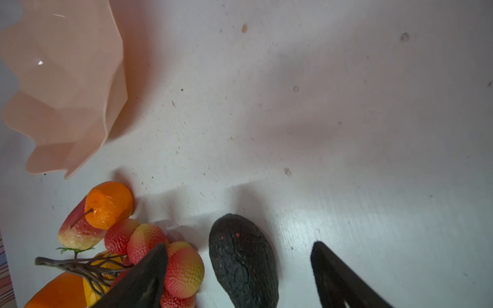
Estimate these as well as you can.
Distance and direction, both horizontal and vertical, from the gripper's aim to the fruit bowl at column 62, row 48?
253 mm left, then 102 mm up
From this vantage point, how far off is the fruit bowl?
~253 mm
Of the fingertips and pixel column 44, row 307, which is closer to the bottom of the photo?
pixel column 44, row 307
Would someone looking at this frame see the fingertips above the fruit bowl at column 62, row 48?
no
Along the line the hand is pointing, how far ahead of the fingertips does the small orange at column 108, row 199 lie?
~111 mm
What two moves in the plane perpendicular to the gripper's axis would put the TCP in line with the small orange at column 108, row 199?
162 mm left, then 61 mm down
